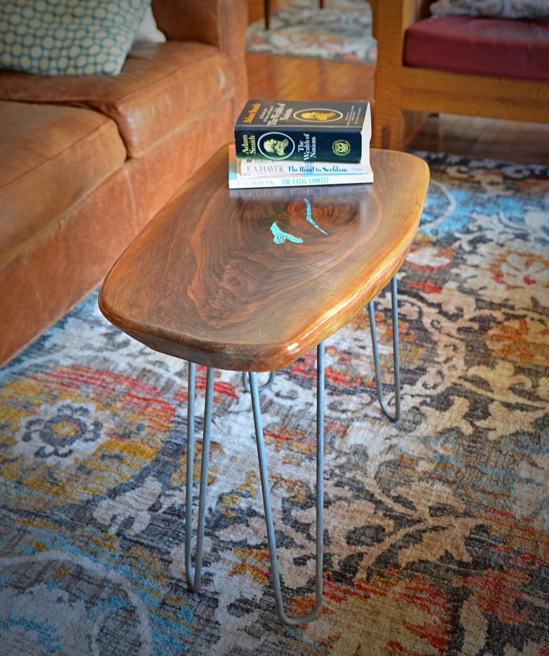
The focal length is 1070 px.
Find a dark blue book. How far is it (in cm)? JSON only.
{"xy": [304, 130], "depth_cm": 157.8}
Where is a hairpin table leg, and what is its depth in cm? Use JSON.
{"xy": [319, 490], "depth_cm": 146.9}
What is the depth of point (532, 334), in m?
2.065
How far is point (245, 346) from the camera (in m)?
1.298
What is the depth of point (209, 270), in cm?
144.5
